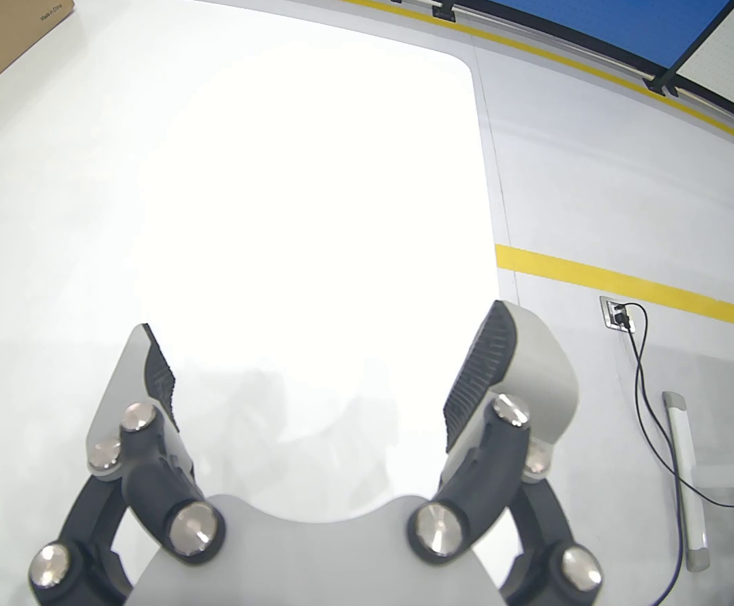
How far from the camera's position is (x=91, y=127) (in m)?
0.230

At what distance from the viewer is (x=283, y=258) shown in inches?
8.86

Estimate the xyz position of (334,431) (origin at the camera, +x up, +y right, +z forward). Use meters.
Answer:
(-0.075, -0.020, 0.188)

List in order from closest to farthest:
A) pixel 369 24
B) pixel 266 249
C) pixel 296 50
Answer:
pixel 266 249 → pixel 296 50 → pixel 369 24

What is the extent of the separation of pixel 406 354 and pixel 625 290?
4.681 feet

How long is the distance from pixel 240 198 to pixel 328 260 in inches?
3.32

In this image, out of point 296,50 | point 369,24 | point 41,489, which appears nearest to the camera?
point 41,489

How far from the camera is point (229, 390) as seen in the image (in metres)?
0.182

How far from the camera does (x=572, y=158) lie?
1.548 meters

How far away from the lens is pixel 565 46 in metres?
2.001

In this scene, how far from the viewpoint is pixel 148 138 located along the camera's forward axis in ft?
0.781

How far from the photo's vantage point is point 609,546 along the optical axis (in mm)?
841

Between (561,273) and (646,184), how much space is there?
2.834 ft

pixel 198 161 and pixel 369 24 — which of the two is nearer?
pixel 198 161

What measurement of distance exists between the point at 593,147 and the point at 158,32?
6.333 feet

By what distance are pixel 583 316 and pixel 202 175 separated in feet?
4.249

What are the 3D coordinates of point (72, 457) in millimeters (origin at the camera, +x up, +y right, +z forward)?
(-81, -151, 151)

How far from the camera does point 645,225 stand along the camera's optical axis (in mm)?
1484

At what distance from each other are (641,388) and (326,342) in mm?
1312

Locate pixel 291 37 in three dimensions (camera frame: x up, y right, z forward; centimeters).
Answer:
(29.1, -8.4, 33.5)

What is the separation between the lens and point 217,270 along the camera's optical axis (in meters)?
0.209

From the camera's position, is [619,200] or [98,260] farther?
[619,200]

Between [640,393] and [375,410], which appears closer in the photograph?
[375,410]
